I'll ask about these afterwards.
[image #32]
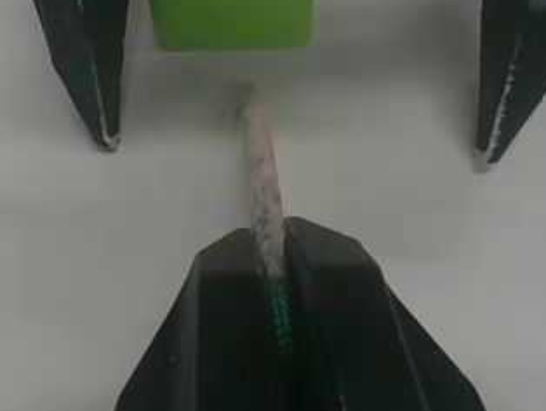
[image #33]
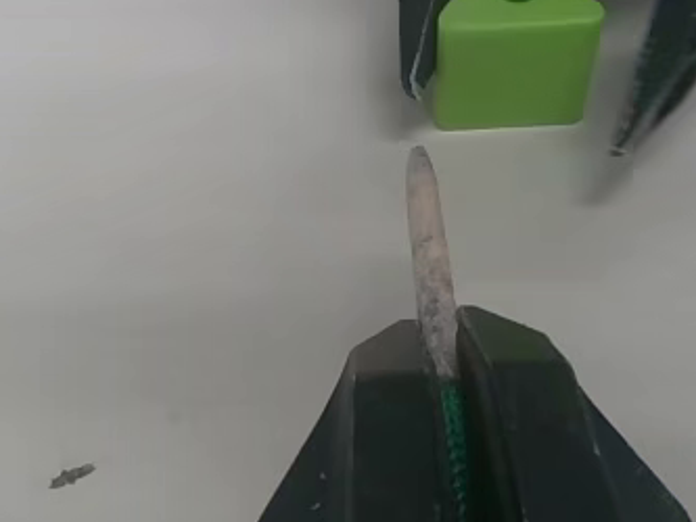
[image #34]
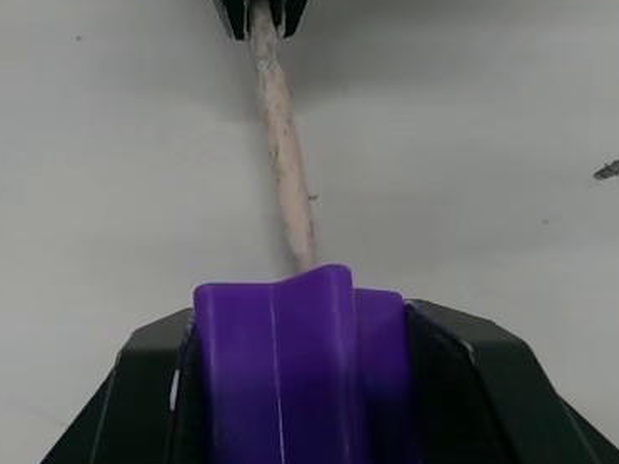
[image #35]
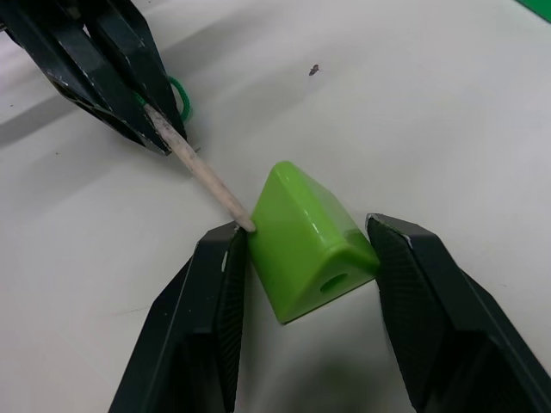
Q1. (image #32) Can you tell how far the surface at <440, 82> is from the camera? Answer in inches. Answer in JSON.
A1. {"answer_in": 5.1}

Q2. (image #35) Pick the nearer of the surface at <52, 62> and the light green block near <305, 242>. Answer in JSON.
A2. {"answer": "light green block near <305, 242>"}

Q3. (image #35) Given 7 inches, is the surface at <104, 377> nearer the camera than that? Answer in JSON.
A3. {"answer": true}

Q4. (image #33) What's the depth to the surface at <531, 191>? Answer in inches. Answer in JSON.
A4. {"answer_in": 6.6}

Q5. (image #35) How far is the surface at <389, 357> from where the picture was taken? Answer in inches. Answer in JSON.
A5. {"answer_in": 3.3}

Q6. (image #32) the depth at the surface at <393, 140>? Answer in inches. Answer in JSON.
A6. {"answer_in": 4.8}

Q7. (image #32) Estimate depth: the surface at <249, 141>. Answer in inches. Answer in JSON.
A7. {"answer_in": 4.7}

